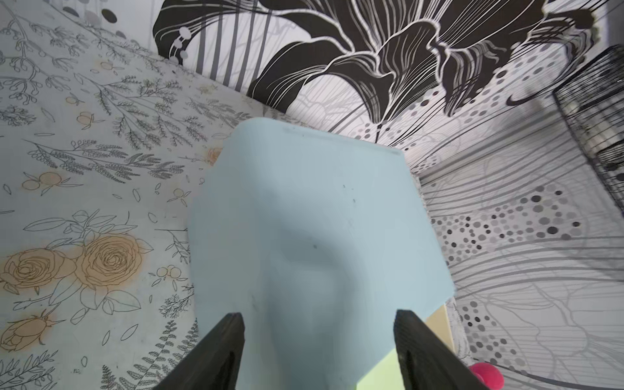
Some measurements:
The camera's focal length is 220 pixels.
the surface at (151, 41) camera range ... 0.267 m.
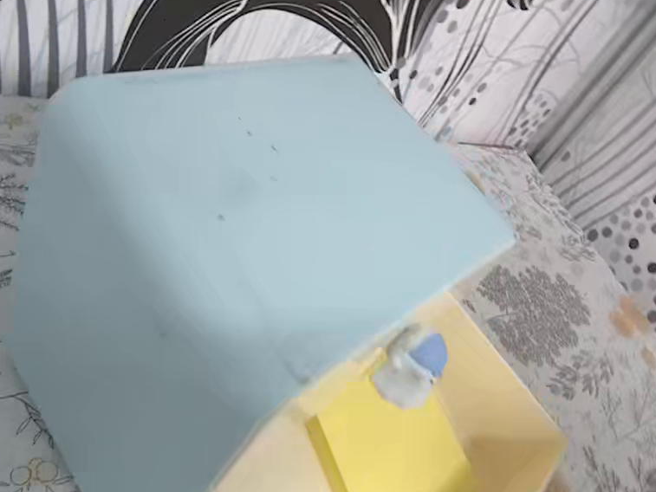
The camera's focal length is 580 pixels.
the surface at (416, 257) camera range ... 0.231 m.
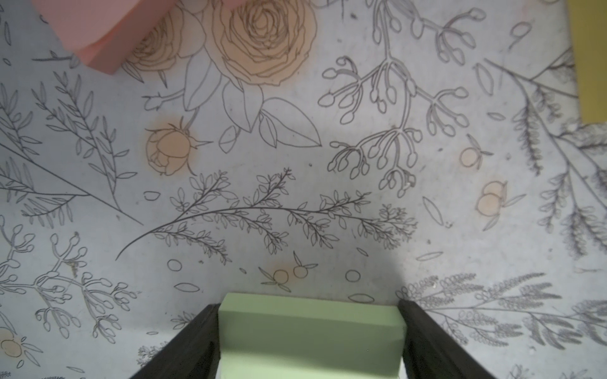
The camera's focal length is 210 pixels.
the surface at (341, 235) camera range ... 0.088 m.
